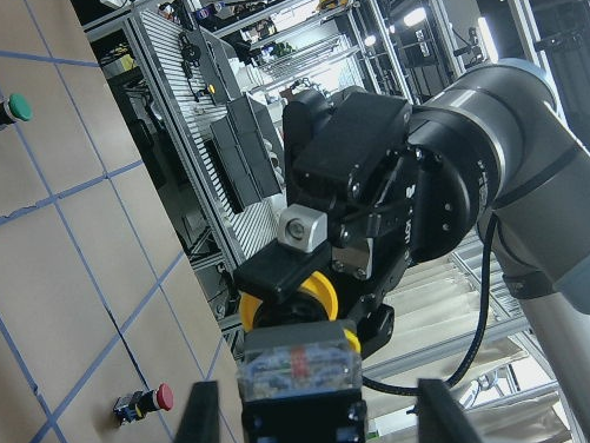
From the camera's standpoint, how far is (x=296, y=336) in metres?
0.196

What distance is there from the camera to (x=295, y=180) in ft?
0.738

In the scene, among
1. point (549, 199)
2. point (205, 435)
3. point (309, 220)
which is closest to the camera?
point (205, 435)

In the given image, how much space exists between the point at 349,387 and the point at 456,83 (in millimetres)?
265

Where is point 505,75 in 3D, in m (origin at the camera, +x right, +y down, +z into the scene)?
(0.151, -0.104, 0.395)

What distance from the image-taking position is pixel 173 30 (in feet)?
7.437

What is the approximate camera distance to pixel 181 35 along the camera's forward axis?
2295 mm

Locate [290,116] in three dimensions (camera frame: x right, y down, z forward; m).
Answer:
(-0.003, -0.068, 0.353)

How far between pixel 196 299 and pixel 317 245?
1.132 meters

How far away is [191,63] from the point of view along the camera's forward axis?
7.597 ft

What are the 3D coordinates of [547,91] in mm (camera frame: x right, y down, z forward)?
(186, -96, 408)

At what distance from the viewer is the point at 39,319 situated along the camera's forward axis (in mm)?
698

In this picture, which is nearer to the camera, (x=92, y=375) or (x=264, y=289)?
(x=264, y=289)

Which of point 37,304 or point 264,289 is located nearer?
point 264,289

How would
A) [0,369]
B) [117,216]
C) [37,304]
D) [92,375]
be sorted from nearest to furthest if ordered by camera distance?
[0,369] → [37,304] → [92,375] → [117,216]

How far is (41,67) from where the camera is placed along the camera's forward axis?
966 millimetres

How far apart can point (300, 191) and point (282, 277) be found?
0.044 meters

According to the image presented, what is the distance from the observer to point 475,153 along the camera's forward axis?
30.4 cm

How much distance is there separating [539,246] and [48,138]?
787mm

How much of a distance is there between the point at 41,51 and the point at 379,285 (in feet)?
3.117

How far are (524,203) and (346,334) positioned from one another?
24.0cm

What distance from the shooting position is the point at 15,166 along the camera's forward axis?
772 mm

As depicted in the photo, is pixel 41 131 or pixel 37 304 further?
pixel 41 131
